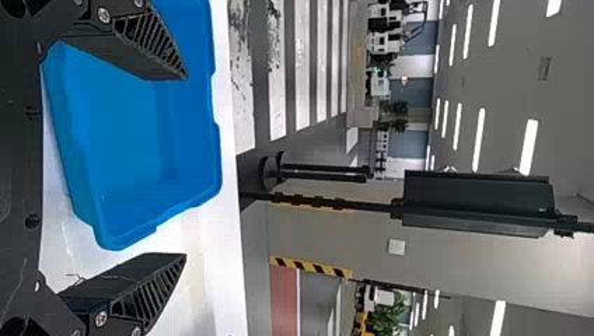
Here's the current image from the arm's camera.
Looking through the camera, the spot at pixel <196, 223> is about 0.590 m away.
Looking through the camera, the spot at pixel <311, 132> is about 4.137 m away.
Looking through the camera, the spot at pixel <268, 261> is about 2.923 m away.
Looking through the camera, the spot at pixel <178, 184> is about 0.497 m away.
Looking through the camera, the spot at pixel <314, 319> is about 4.741 m away.
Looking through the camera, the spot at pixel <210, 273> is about 0.645 m away.
